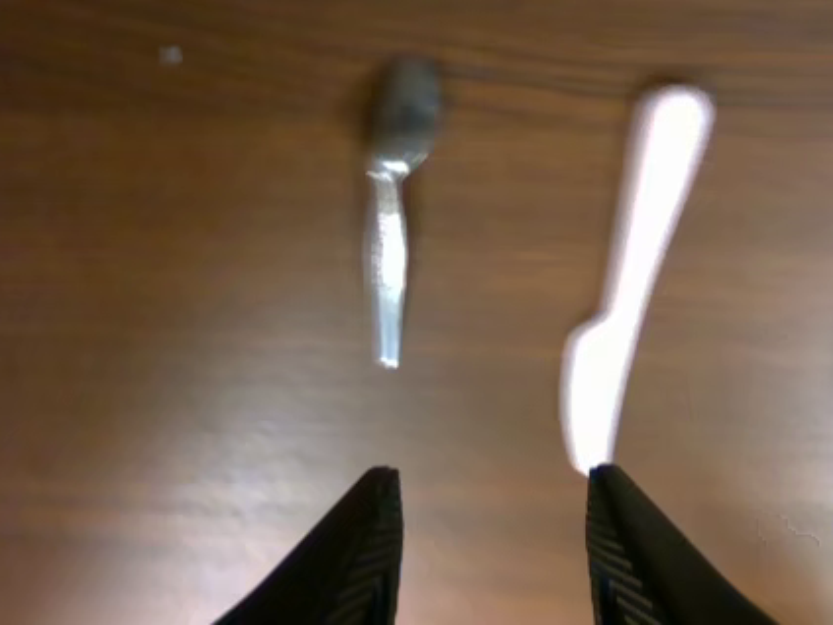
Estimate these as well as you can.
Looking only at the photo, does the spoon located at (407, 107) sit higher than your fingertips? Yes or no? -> yes
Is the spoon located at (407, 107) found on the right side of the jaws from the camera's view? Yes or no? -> no
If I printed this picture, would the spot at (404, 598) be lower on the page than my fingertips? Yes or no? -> yes
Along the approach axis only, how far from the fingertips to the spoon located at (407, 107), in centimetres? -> 17.4 cm
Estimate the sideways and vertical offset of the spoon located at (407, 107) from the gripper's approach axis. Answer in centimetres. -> left 3.4 cm / up 2.2 cm
